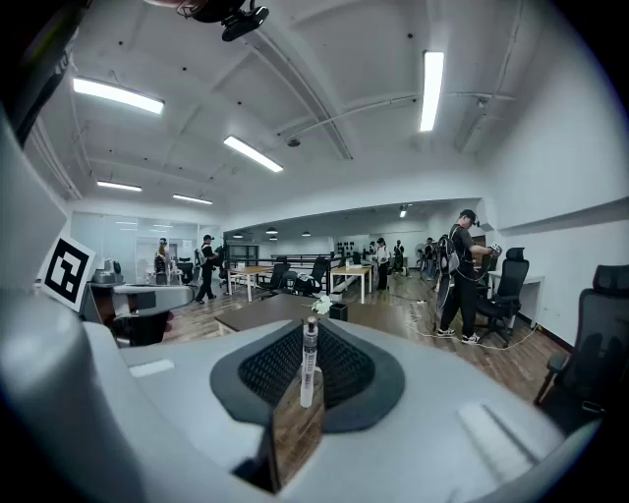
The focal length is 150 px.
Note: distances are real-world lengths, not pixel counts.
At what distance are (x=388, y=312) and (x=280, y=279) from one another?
2757mm

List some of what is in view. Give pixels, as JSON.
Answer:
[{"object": "marker", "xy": [310, 368]}]

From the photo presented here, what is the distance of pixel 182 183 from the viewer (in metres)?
3.708

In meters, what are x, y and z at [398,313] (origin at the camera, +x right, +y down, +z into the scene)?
(0.603, 0.471, 0.913)

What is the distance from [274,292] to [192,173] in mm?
4168

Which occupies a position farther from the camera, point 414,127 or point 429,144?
point 429,144

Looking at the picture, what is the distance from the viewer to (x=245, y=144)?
5.762 ft

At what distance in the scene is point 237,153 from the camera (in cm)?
292.2

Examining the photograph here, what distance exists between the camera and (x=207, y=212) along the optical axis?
482.7 centimetres

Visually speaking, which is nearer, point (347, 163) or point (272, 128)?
point (272, 128)

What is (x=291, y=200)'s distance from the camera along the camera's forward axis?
3.812 m

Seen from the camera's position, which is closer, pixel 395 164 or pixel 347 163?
pixel 395 164

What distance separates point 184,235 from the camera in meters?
4.351

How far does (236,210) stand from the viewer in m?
4.974

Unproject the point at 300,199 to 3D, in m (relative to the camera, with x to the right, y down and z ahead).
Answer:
(-0.327, -1.206, 3.675)

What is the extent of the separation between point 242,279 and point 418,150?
605.5 centimetres

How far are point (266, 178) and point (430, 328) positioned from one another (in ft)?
16.922

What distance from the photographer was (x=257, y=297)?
355.2cm
